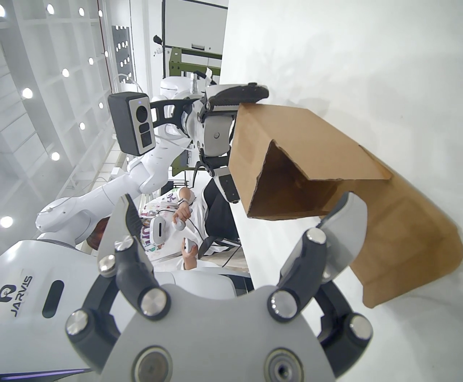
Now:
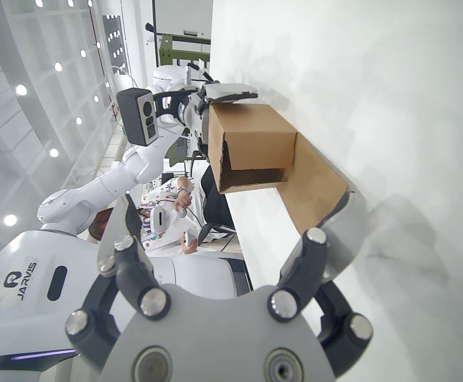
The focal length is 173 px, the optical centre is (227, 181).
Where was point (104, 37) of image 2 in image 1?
[112, 46]
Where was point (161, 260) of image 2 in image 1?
[160, 274]
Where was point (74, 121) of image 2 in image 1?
[78, 126]
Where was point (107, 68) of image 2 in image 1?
[114, 76]
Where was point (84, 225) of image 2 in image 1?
[83, 236]
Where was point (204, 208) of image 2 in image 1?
[206, 220]
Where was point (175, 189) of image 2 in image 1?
[176, 200]
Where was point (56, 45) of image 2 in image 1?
[65, 52]
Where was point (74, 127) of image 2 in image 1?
[77, 132]
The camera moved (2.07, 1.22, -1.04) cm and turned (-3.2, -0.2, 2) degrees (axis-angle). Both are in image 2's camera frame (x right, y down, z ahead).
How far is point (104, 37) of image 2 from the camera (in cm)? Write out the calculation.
In image 1: (112, 46)
Lens distortion: too large to triangulate
Depth by eye ≈ 531.5 cm
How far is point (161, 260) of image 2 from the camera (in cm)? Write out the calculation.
In image 1: (160, 274)
Lens distortion: small
Without the rotation = (160, 274) rotated by (3.2, 0.2, -2) degrees = (166, 264)
Shift in x = 166 − 161 = 5 px, too small to triangulate
Depth by eye ≈ 50.3 cm
